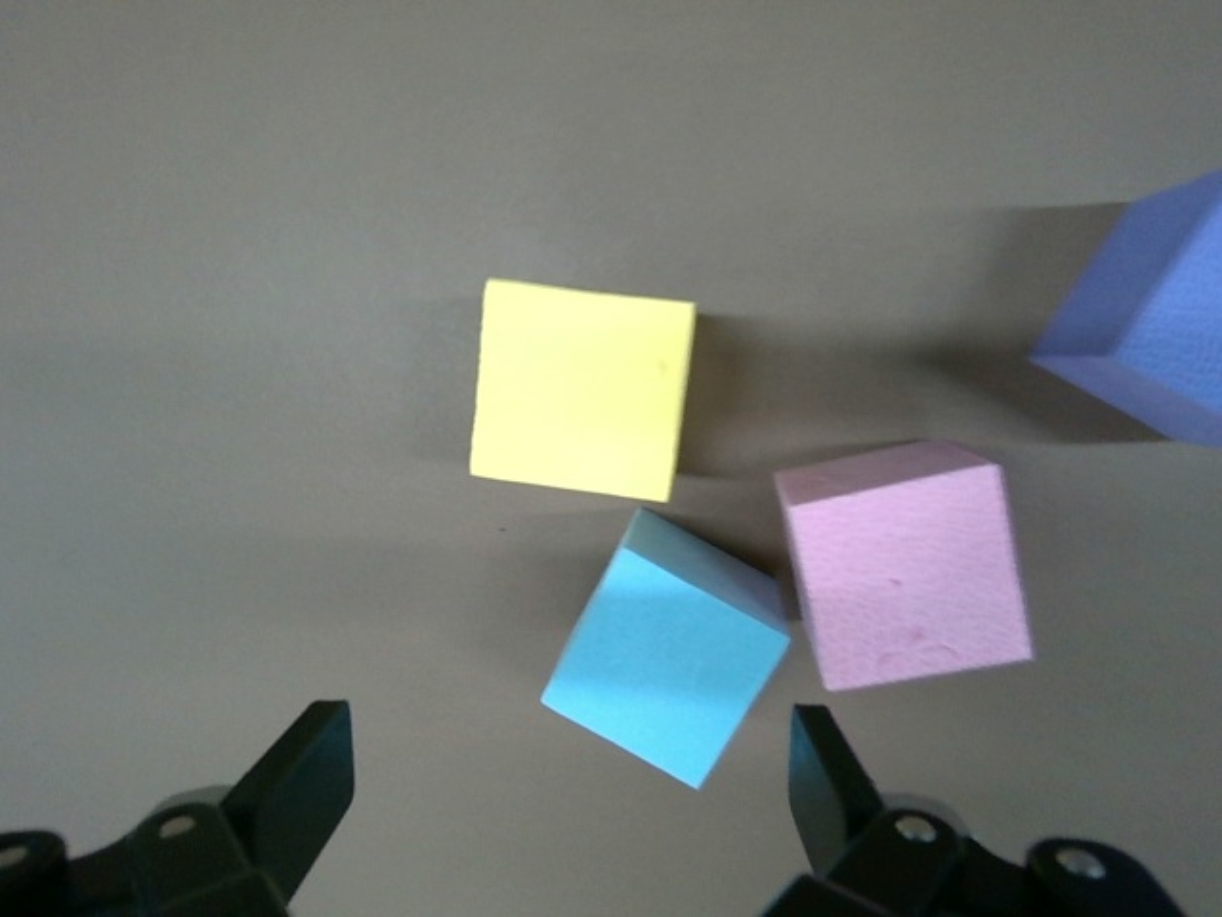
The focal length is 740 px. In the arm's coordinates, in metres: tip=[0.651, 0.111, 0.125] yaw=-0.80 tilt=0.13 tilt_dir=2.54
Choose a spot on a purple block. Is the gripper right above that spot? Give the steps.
Purple block: pixel (902, 543)
Going straight down, the gripper lands at: (611, 642)
Error right in the image ≈ 0.086 m
Error up in the image ≈ 0.032 m
Image right, in the arm's axes = (cos(yaw), sin(yaw)) = (cos(-0.80), sin(-0.80)) = (0.697, -0.717)
Image up, in the arm's axes = (-sin(yaw), cos(yaw)) = (0.717, 0.697)
Move = error right * image right + error up * image up = 0.086 * (0.697, -0.717) + 0.032 * (0.717, 0.697) = (0.083, -0.039) m
Goal = tip + move = (0.651, 0.111) + (0.083, -0.039) = (0.734, 0.072) m
Length of the move = sqrt(0.083^2 + (-0.039)^2) = 0.092 m
Lined up (within 0.02 m)? 0.092 >= 0.02, so no
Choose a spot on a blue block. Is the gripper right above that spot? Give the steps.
Blue block: pixel (680, 635)
Going straight down, the gripper lands at: (611, 642)
Error right in the image ≈ 0.022 m
Error up in the image ≈ 0.002 m
Image right, in the arm's axes = (cos(yaw), sin(yaw)) = (cos(-0.80), sin(-0.80)) = (0.697, -0.717)
Image up, in the arm's axes = (-sin(yaw), cos(yaw)) = (0.717, 0.697)
Move = error right * image right + error up * image up = 0.022 * (0.697, -0.717) + 0.002 * (0.717, 0.697) = (0.017, -0.014) m
Goal = tip + move = (0.651, 0.111) + (0.017, -0.014) = (0.668, 0.097) m
Length of the move = sqrt(0.017^2 + (-0.014)^2) = 0.022 m
Lined up (within 0.02 m)? 0.022 >= 0.02, so no
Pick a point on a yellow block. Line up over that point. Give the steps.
Yellow block: pixel (583, 371)
Going straight down, the gripper lands at: (611, 642)
Error right in the image ≈ -0.007 m
Error up in the image ≈ 0.083 m
Image right, in the arm's axes = (cos(yaw), sin(yaw)) = (cos(-0.80), sin(-0.80)) = (0.697, -0.717)
Image up, in the arm's axes = (-sin(yaw), cos(yaw)) = (0.717, 0.697)
Move = error right * image right + error up * image up = -0.007 * (0.697, -0.717) + 0.083 * (0.717, 0.697) = (0.055, 0.063) m
Goal = tip + move = (0.651, 0.111) + (0.055, 0.063) = (0.706, 0.174) m
Length of the move = sqrt(0.055^2 + 0.063^2) = 0.084 m
Lined up before the move (within 0.02 m)? 0.084 >= 0.02, so no
